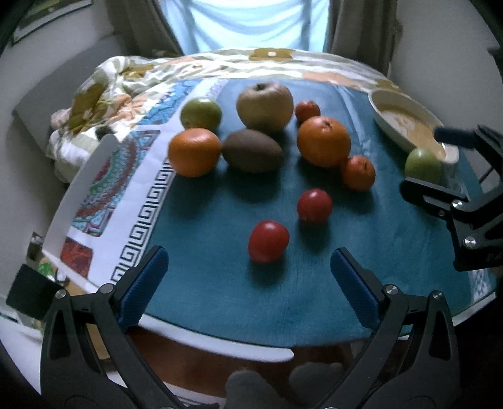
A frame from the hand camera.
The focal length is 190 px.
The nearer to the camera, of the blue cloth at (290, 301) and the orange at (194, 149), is the blue cloth.
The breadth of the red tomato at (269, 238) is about 2.9 centimeters.
